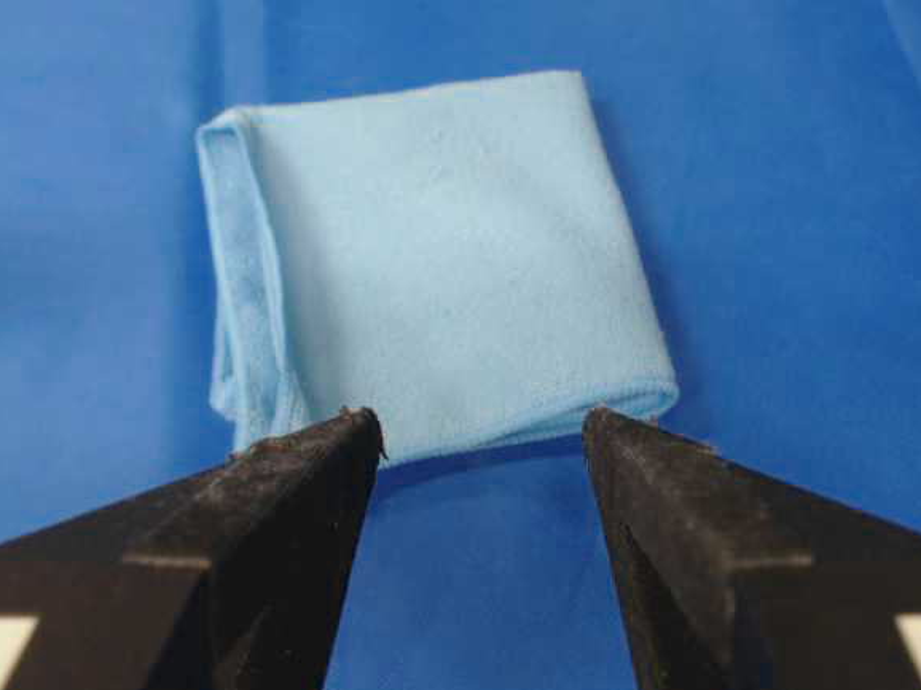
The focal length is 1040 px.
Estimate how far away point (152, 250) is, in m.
0.368
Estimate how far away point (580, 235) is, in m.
0.355
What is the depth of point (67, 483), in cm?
32.1
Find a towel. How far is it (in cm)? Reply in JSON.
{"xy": [426, 254], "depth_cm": 35.2}
